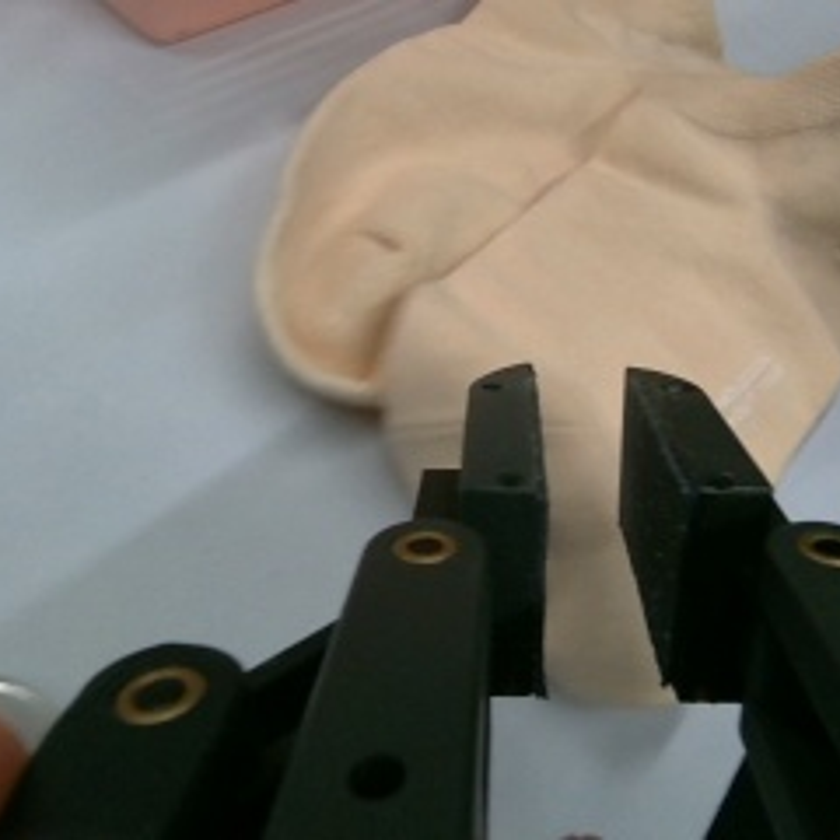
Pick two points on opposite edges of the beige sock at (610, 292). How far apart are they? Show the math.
Actual size ≈ 13.0 cm
Edge pixels: (325, 106), (809, 422)
Size in the image = √((809 − 325)² + (422 − 106)²) = 578 px
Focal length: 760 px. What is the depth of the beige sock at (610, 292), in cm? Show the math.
Distance = focal length × actual size ÷ size in the image = 760 × 13.0 ÷ 578 = 17.1 cm
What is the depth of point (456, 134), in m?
0.18
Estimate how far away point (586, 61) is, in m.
0.21
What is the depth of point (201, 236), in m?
0.15
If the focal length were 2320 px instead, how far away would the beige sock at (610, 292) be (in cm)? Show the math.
Distance = focal length × actual size ÷ size in the image = 2320 × 13.0 ÷ 578 = 52.2 cm
